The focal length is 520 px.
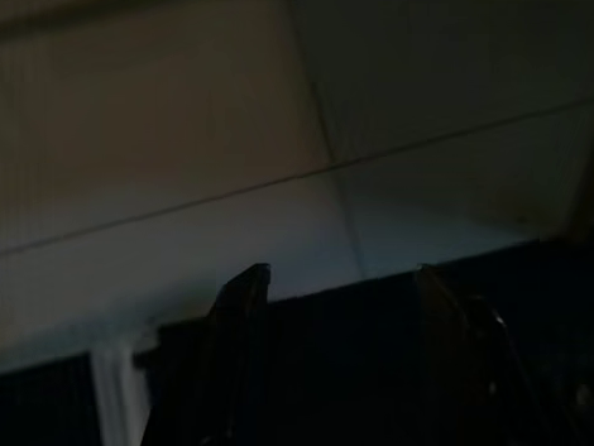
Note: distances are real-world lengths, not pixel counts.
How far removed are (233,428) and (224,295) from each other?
27mm

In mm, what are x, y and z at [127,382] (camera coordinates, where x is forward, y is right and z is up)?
(555, -182, -171)

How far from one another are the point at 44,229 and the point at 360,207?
1.328 ft

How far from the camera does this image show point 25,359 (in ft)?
1.912

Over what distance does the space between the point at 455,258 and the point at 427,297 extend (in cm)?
50.0

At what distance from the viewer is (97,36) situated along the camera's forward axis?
80.2 cm

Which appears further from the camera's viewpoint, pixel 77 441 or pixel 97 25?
pixel 97 25

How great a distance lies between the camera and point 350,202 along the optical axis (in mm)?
619

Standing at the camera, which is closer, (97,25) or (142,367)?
(142,367)

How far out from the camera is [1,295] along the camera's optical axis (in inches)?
24.61

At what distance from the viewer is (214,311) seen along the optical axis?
88 mm

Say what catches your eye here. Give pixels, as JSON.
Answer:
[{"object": "black mat", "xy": [321, 425]}]

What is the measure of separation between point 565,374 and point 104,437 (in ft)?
1.557

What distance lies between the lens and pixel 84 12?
2.677 ft

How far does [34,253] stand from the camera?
25.48 inches

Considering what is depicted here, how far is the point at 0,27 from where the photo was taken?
81.8cm

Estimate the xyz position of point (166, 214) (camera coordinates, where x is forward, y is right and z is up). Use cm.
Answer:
(64.5, -16.3, 1.1)
